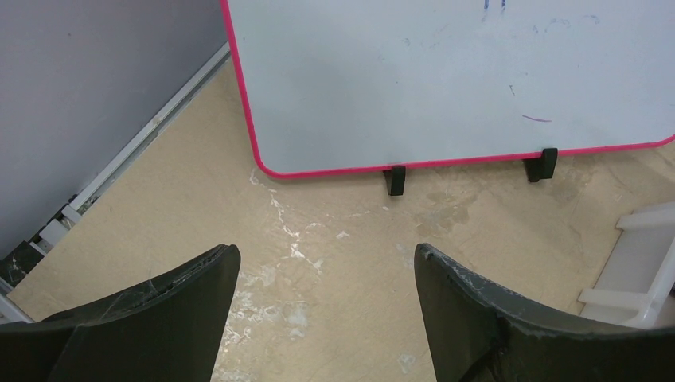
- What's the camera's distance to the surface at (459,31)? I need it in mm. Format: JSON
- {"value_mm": 271}
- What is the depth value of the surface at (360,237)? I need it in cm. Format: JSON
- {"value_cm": 34.3}
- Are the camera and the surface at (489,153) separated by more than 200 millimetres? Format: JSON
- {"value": true}
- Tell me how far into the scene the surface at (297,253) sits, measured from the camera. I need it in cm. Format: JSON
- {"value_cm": 33.8}
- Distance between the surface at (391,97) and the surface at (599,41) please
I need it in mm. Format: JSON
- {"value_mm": 176}
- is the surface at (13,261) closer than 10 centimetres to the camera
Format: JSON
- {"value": false}
